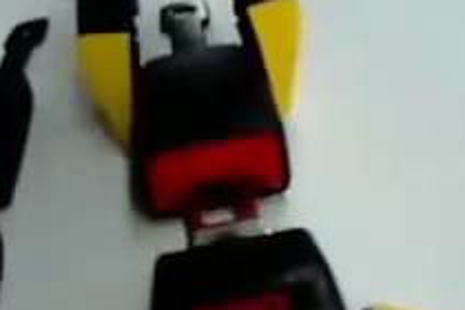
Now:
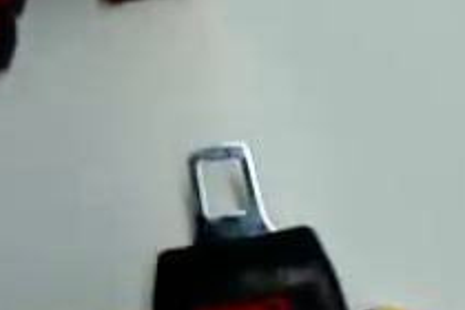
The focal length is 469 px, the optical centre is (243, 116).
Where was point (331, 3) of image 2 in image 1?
out of view
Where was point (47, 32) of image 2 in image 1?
[46, 248]
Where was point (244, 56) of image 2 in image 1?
out of view
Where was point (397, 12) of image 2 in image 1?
out of view
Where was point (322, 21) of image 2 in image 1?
out of view
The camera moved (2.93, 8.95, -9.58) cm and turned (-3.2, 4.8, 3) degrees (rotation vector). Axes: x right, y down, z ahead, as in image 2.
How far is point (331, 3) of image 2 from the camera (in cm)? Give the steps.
Match in image 1: out of view, so can't triangulate
Depth ≈ 24.1 cm
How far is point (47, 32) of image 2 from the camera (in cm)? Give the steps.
Match in image 1: (46, 248)
Lens distortion: too large to triangulate
Depth ≈ 24.3 cm
